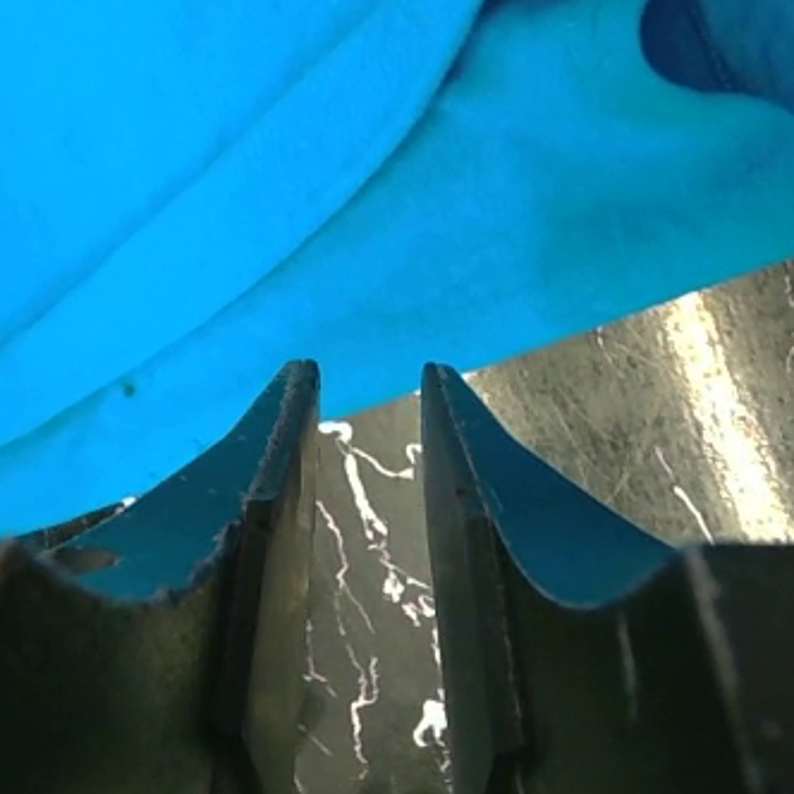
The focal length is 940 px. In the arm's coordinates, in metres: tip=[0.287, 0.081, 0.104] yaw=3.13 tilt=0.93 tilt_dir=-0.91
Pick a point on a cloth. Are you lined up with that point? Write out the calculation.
Cloth: at (163, 39)
Going straight down, the gripper lands at: (599, 296)
Error right in the picture: about -0.155 m
Error up in the picture: about 0.061 m
Picture right, in the arm's axes = (cos(yaw), sin(yaw)) = (cos(3.13), sin(3.13)) = (-1.000, 0.012)
Picture up, in the arm's axes = (-sin(yaw), cos(yaw)) = (-0.012, -1.000)
Move = error right * picture right + error up * picture up = -0.155 * (-1.000, 0.012) + 0.061 * (-0.012, -1.000) = (0.154, -0.063) m
Target = tip + move = (0.287, 0.081) + (0.154, -0.063) = (0.441, 0.018) m
Length of the move = sqrt(0.154^2 + (-0.063)^2) = 0.166 m
Lined up (within 0.02 m)? 0.166 >= 0.02, so no
